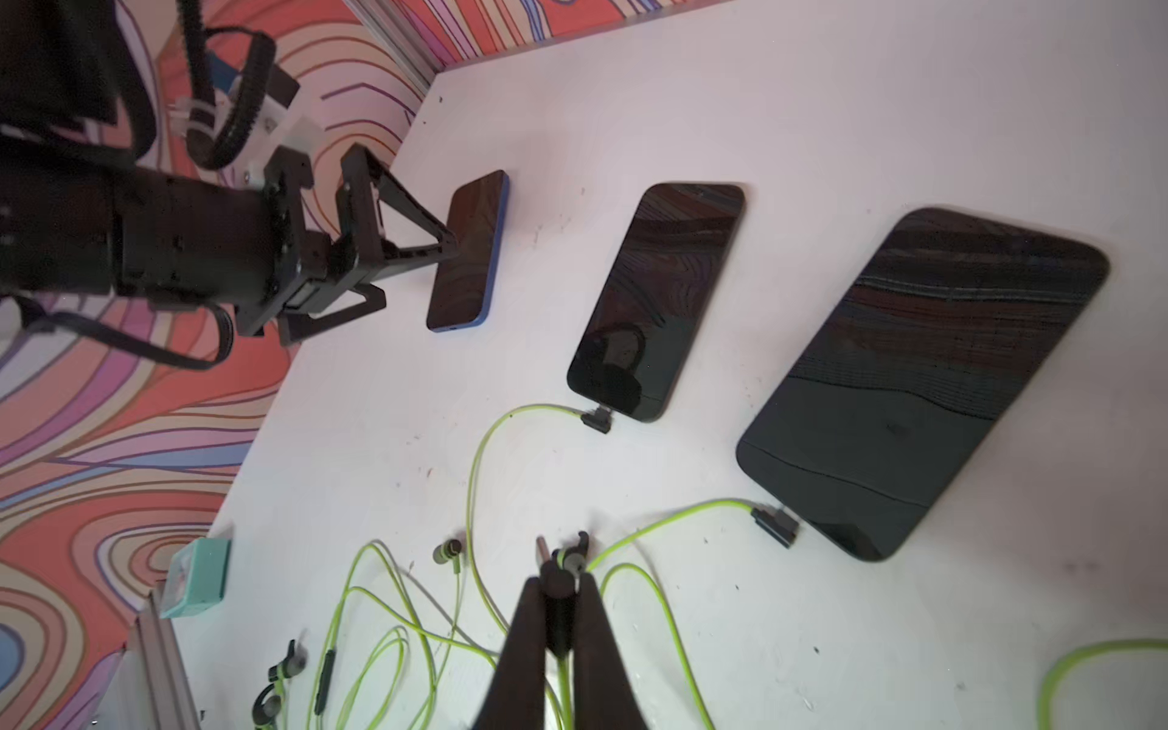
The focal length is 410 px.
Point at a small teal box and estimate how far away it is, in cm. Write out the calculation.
Location: (196, 573)
Endpoints: (167, 575), (224, 582)
Size in the image = √((224 - 167)² + (582 - 575)²) = 57 px
Real size ≈ 6.1 cm
Depth = focal length · real size / size in the image = 410 · 6.1 / 57 = 43.9 cm
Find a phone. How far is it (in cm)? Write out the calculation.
Location: (642, 325)
Endpoints: (608, 406), (702, 183)
Size in the image = √((702 - 608)² + (406 - 183)²) = 242 px
Real size ≈ 14.9 cm
Depth = focal length · real size / size in the image = 410 · 14.9 / 242 = 25.2 cm
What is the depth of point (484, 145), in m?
0.435
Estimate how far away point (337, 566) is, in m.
0.342
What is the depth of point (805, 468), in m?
0.191
